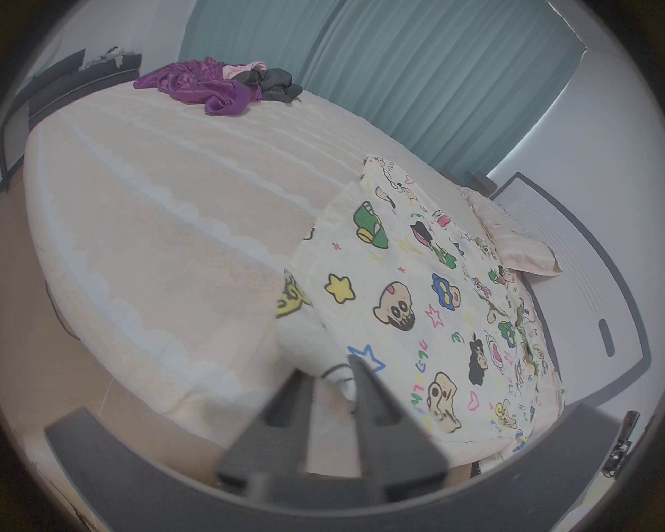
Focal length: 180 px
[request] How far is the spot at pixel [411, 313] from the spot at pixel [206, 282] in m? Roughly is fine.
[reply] Around 0.15 meters.
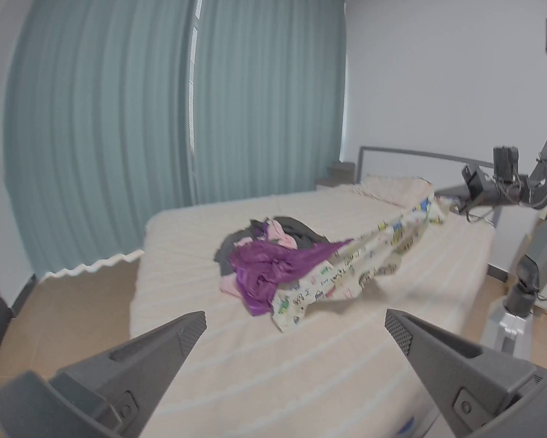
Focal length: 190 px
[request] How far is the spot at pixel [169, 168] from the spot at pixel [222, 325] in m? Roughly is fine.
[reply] Around 1.34 meters.
